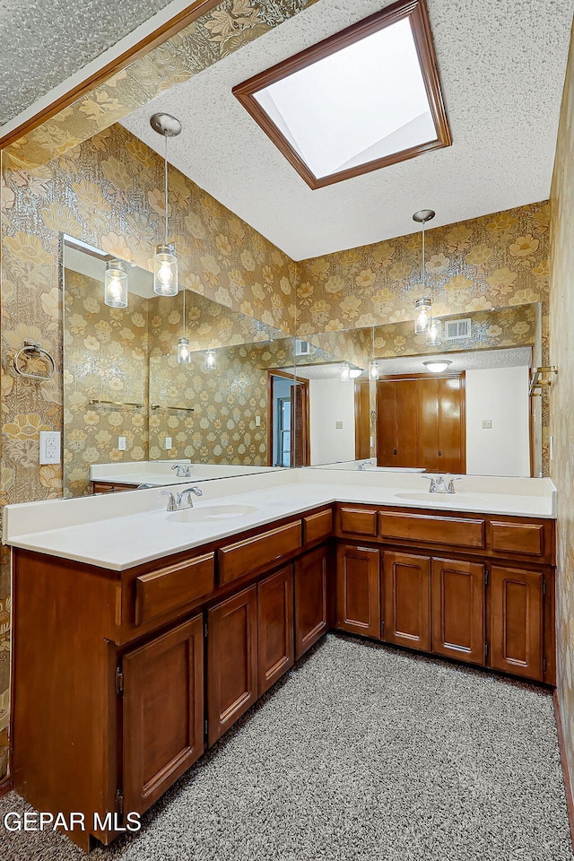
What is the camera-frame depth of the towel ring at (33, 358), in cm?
157.2
